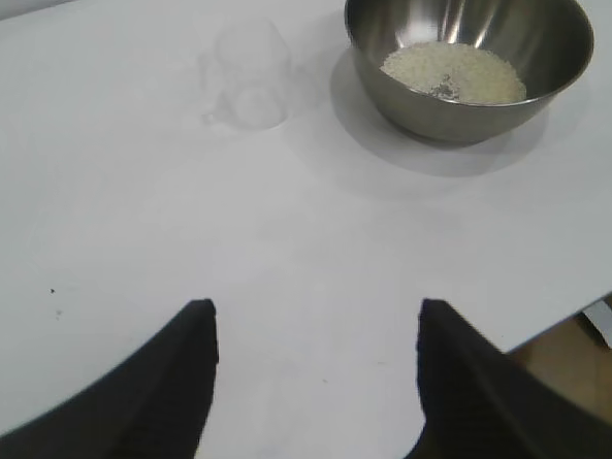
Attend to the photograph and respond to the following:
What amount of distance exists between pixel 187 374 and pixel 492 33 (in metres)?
0.527

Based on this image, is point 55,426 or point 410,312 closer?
point 55,426

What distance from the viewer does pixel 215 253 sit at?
1.390 ft

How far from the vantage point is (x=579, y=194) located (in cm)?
45.6

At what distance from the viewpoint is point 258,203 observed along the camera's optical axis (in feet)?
1.475

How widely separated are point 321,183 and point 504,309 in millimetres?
180

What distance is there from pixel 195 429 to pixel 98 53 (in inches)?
20.79

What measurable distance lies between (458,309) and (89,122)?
366 millimetres

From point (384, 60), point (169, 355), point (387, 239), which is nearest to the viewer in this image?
point (169, 355)

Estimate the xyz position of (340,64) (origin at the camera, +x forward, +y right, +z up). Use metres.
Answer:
(0.542, 0.035, 0.169)

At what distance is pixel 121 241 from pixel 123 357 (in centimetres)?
9.6

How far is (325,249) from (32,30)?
40.3 cm

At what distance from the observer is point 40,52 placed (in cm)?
54.9

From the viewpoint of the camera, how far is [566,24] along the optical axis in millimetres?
463

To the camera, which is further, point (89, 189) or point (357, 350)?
point (89, 189)

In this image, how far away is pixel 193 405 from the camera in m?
0.104

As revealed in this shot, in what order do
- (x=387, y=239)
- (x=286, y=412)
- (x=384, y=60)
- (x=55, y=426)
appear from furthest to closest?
(x=384, y=60), (x=387, y=239), (x=286, y=412), (x=55, y=426)

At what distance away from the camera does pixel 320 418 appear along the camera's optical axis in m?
0.355

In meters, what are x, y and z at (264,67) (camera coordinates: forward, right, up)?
(0.538, -0.042, 0.164)

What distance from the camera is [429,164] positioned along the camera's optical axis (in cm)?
47.3

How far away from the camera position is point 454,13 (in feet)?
1.765

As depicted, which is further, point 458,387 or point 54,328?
point 54,328

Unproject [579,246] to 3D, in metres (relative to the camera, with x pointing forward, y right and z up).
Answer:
(0.429, 0.221, -0.013)
